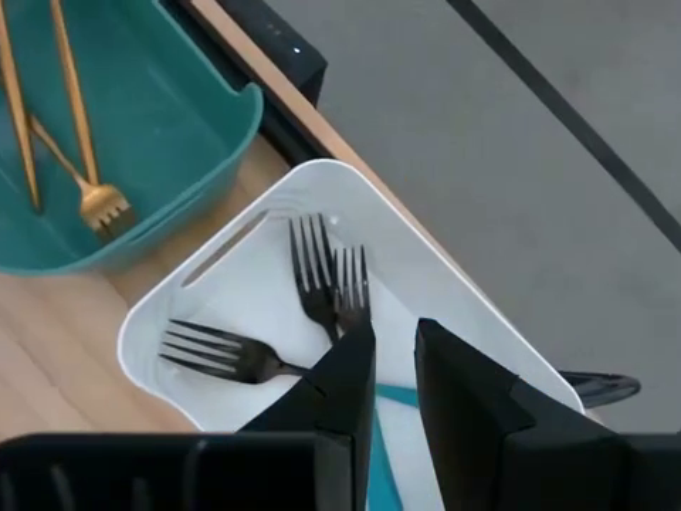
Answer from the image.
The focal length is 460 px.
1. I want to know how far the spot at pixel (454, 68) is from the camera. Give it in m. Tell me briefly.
Looks like 1.33 meters.
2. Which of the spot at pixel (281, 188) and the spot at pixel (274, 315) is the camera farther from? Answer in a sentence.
It would be the spot at pixel (274, 315).
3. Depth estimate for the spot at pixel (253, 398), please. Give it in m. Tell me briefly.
0.27 meters, roughly.
